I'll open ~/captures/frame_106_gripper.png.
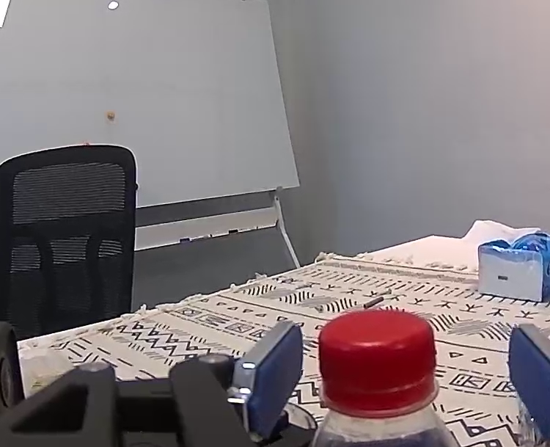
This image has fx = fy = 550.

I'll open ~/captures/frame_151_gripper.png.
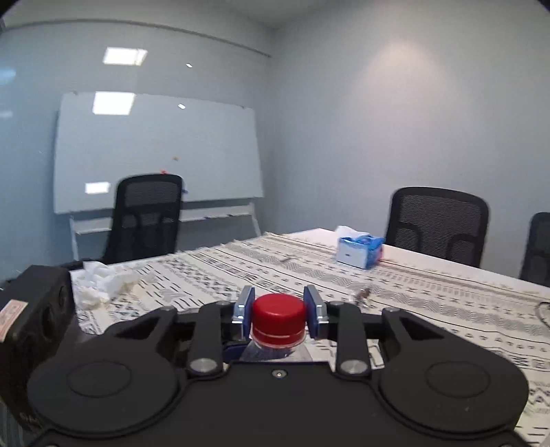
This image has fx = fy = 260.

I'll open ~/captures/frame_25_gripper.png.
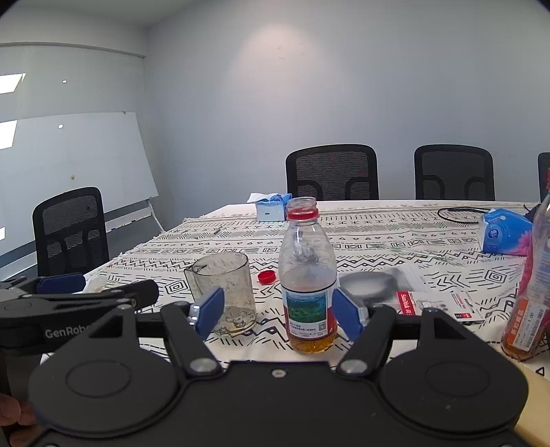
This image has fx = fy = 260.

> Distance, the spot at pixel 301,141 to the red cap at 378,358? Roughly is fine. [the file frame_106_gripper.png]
235 centimeters
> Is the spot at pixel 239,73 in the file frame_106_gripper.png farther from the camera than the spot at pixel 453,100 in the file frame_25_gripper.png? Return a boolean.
true
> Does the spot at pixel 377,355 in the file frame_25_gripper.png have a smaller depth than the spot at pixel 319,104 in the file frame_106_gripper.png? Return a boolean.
true
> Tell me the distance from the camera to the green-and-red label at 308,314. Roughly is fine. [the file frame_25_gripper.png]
25 centimeters
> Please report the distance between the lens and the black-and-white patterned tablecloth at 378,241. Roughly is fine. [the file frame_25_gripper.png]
57 centimeters
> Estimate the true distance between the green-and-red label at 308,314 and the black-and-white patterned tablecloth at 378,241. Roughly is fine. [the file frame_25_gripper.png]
39 centimeters
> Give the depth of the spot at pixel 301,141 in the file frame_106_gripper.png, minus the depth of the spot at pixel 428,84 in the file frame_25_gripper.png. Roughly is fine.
111 centimeters
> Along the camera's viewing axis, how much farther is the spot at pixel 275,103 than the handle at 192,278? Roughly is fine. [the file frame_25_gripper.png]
143 centimeters
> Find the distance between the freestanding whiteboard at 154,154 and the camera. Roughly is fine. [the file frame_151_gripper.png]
165 centimeters
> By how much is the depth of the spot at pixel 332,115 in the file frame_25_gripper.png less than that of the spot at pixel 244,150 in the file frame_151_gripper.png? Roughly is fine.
51 centimeters
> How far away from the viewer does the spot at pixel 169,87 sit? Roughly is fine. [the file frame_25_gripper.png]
196 centimeters
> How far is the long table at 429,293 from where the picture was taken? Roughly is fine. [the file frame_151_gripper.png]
52 centimeters
